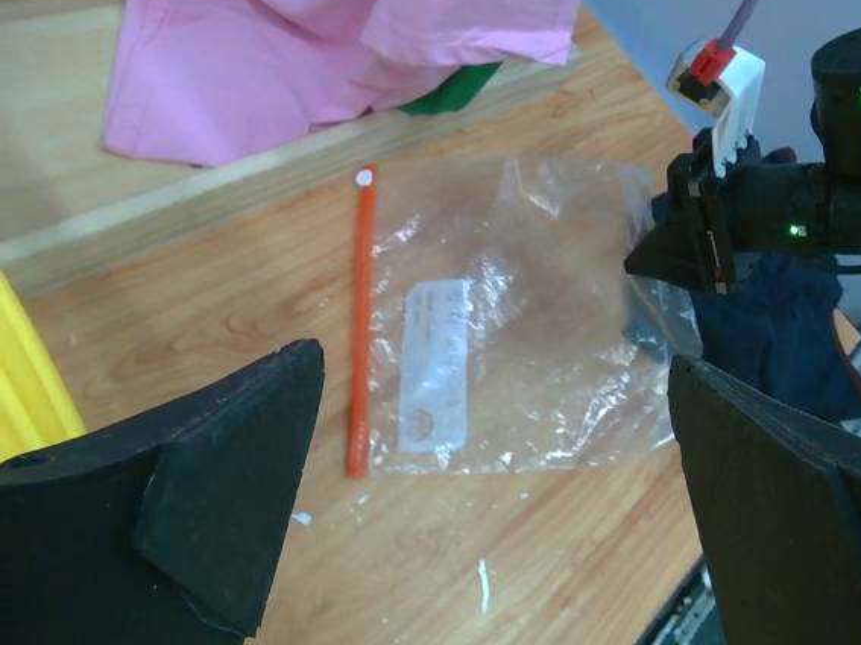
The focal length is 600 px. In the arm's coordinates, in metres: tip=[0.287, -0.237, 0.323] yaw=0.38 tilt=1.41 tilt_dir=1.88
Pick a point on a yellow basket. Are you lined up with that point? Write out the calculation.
Yellow basket: pixel (38, 416)
Where the gripper would land if lowered straight down: (324, 521)
Gap right in the picture ≈ -0.109 m
Gap up in the picture ≈ -0.011 m, ignoring height (the point only appears above the landing spot because of the viewpoint)
Picture right, in the arm's axes = (cos(yaw), sin(yaw)) = (cos(0.38), sin(0.38)) = (0.929, 0.371)
Picture up, in the arm's axes = (-sin(yaw), cos(yaw)) = (-0.371, 0.929)
Move = gap right · picture right + gap up · picture up = -0.109 · (0.929, 0.371) + (-0.011) · (-0.371, 0.929) = (-0.097, -0.051) m
Goal = tip + move = (0.287, -0.237) + (-0.097, -0.051) = (0.190, -0.288) m
Length of the move = √((-0.097)² + (-0.051)²) = 0.110 m
Lined up (within 0.02 m)? 0.110 ≥ 0.02, so no
